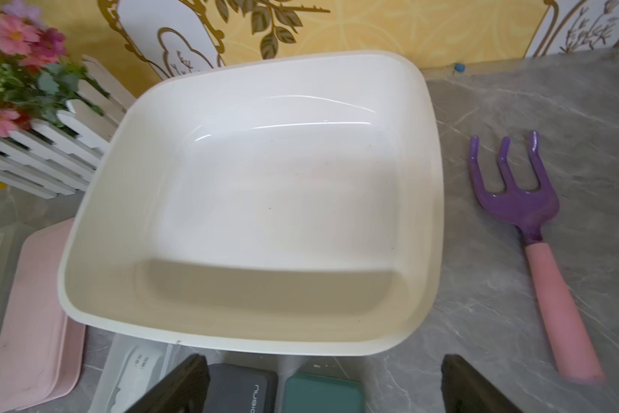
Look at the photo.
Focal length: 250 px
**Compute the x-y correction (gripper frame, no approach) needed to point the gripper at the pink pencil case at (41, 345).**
31.4cm to the left; 15.2cm down.

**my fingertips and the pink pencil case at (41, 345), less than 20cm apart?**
No.

